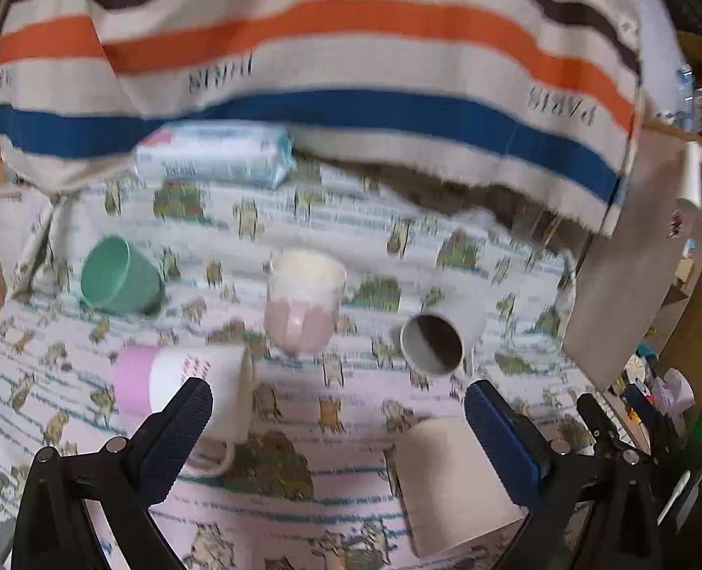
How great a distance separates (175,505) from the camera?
147mm

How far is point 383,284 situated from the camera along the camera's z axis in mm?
433

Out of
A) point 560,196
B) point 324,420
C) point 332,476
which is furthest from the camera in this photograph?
point 560,196

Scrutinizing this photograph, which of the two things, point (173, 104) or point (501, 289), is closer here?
point (173, 104)

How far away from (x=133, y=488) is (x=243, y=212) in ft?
1.11

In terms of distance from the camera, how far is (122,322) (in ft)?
0.95

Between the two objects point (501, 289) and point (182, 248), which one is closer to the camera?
point (182, 248)

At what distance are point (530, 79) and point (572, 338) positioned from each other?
476mm

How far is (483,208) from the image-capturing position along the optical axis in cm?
52.8

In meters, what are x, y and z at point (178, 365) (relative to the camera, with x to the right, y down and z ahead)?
(-0.122, 0.057, 0.184)

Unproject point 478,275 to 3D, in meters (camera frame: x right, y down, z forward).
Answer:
(0.203, -0.016, 0.451)

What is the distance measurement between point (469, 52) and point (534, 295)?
0.43 meters

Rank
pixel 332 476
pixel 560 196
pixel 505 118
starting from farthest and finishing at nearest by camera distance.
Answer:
pixel 560 196
pixel 505 118
pixel 332 476

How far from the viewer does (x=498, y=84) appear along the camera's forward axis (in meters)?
0.28

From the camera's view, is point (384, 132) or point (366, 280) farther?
point (366, 280)

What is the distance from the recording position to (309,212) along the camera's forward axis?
360mm

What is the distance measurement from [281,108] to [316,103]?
0.05 meters

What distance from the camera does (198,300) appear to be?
357 mm

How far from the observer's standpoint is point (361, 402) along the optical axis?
11.46 inches

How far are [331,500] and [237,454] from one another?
8.4 centimetres

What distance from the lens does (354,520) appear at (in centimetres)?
17.7

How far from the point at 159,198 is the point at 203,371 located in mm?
258

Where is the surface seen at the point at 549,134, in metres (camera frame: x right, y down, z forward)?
(0.310, -0.235, 0.349)
